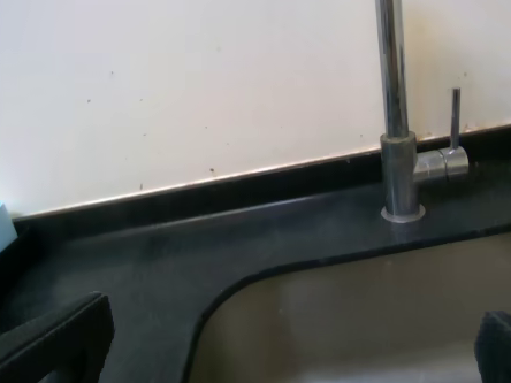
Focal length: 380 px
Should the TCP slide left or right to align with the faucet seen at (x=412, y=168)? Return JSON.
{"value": "right"}
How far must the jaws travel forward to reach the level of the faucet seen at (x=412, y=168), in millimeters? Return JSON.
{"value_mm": 291}
